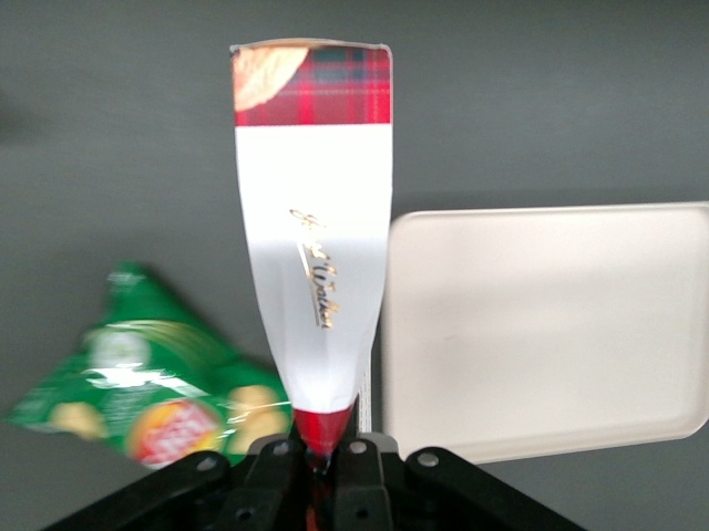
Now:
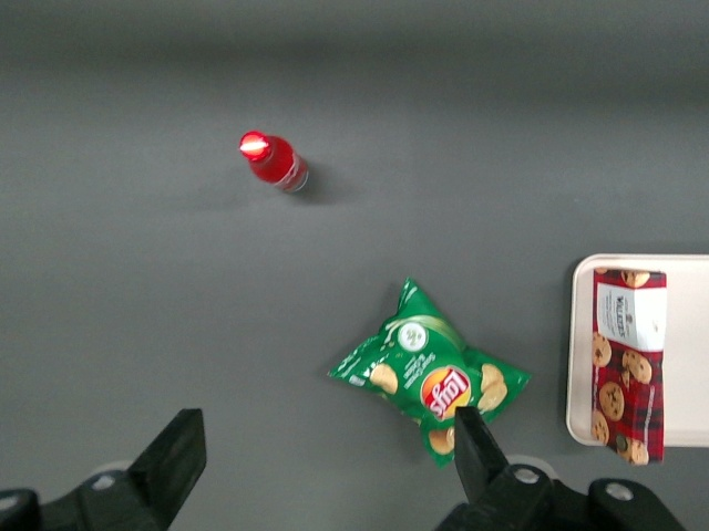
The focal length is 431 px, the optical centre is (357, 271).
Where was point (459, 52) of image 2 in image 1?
out of view
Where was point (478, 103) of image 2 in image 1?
out of view
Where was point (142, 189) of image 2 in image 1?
out of view
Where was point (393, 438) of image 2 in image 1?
hidden
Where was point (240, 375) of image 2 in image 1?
out of view
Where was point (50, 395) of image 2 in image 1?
out of view
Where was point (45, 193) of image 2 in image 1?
out of view
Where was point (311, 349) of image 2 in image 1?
out of view
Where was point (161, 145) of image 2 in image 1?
out of view
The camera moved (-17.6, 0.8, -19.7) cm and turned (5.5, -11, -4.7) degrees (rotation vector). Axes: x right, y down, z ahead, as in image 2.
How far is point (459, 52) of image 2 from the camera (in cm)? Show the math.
Same point in image 1: out of view, so can't triangulate
Depth by eye ≈ 56.5 cm
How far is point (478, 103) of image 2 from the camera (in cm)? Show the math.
Same point in image 1: out of view, so can't triangulate
Depth by eye ≈ 56.9 cm
